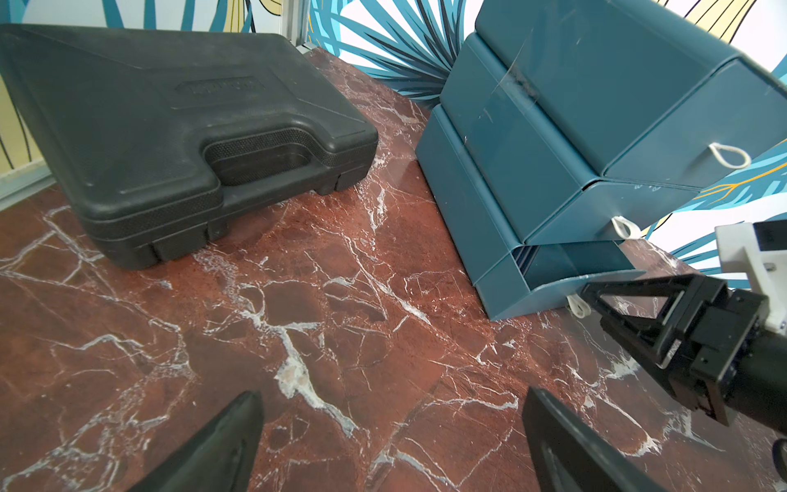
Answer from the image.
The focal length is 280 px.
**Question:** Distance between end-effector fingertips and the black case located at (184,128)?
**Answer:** It measures 22.0 cm.

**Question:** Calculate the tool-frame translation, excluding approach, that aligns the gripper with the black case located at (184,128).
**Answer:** You'd move 14.8 cm left and 6.8 cm up.

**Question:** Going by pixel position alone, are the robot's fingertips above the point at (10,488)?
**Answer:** Yes.

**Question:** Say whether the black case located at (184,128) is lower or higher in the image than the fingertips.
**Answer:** In the image, the black case located at (184,128) appears higher than the fingertips.

